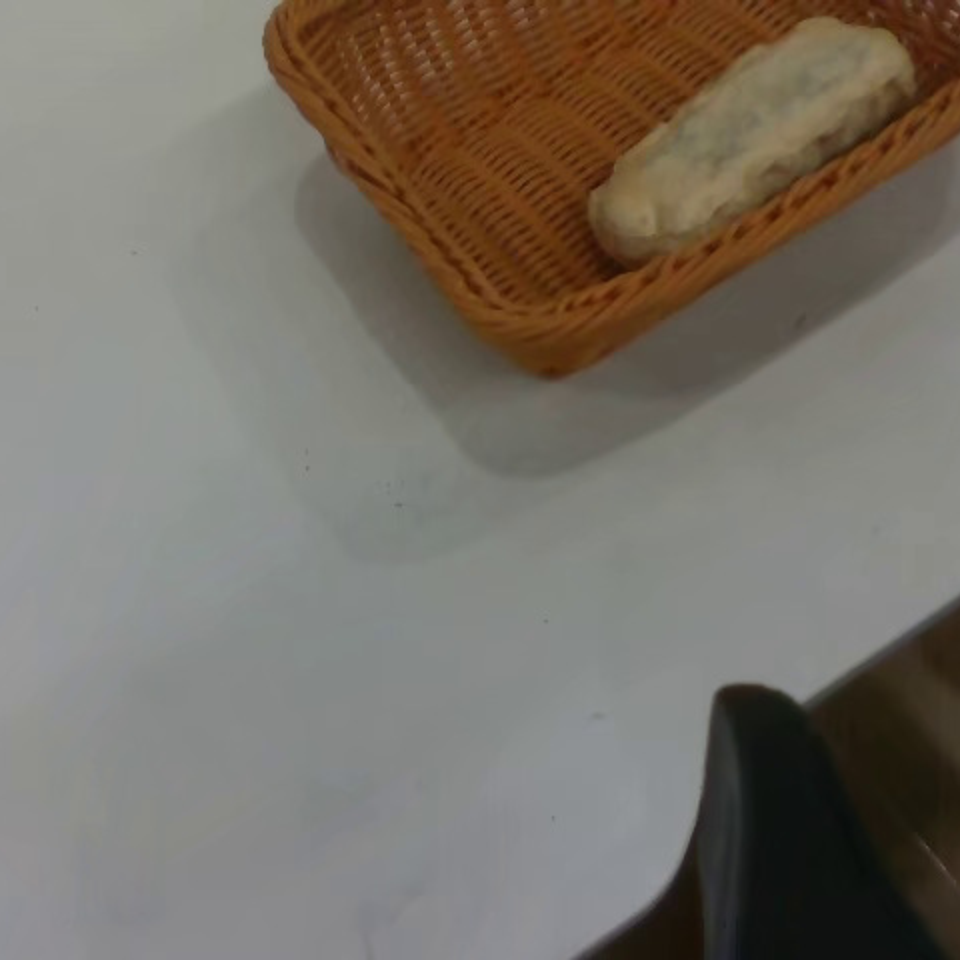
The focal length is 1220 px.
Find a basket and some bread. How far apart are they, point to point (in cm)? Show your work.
Basket: pixel (401, 199), depth: about 43.4 cm
Bread: pixel (751, 135), depth: about 47.1 cm
Gap across the image: about 13.7 cm
Depth gap = 47.1 - 43.4 = 3.7 cm
Total distance = sqrt(gap across the image^2 + depth gap^2) = sqrt(13.7^2 + 3.7^2) = 14.2 cm
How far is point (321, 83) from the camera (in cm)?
46.4
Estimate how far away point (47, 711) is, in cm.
46.2
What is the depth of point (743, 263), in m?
0.42
